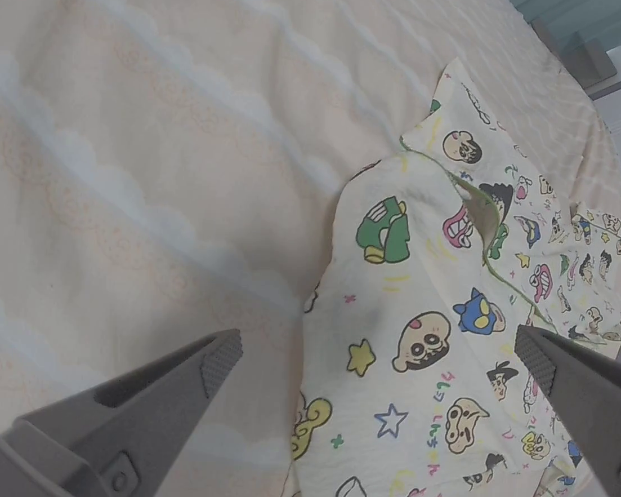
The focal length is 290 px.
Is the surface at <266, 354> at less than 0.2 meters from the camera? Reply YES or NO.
YES
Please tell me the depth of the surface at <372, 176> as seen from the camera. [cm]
Roughly 17.7 centimeters.
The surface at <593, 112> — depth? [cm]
50.3 centimeters.
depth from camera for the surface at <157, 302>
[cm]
It's 12.5 centimeters away.
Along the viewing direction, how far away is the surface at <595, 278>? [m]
About 0.378 meters.
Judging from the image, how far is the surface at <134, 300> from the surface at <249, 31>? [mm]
They're about 168 millimeters apart.
